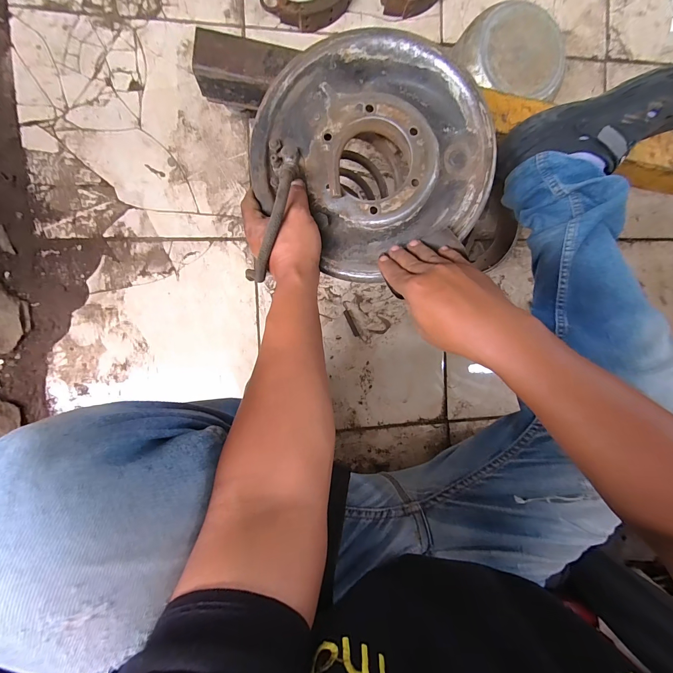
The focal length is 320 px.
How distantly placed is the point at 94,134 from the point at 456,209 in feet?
2.15

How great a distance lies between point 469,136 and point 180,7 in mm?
616

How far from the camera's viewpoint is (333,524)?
29.0cm

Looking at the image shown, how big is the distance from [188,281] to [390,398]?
0.48 meters

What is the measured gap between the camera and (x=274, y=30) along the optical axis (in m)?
0.60

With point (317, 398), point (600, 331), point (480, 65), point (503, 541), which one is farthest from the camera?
point (480, 65)

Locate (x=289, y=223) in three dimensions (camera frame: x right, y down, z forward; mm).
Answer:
(-49, -116, 324)

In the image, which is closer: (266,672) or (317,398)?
(266,672)

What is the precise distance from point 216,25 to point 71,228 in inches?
18.40

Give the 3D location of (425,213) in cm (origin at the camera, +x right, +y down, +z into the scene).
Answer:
(10.6, -14.6, 37.5)

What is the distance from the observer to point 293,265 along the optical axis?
0.32m

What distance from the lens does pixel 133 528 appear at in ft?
0.56

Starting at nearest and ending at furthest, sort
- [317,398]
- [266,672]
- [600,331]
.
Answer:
[266,672] < [317,398] < [600,331]

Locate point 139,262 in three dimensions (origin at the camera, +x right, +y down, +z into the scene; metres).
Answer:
(-0.379, -0.141, 0.606)

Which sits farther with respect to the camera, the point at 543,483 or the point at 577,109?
the point at 577,109

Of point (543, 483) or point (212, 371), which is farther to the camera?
point (212, 371)

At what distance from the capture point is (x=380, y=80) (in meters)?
0.37

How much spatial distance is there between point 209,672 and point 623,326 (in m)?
0.52

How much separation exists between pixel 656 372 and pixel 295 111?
510 mm

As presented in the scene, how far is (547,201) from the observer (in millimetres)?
464

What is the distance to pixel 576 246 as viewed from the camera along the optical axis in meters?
0.42

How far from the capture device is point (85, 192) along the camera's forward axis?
584 millimetres

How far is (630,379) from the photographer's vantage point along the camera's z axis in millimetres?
374
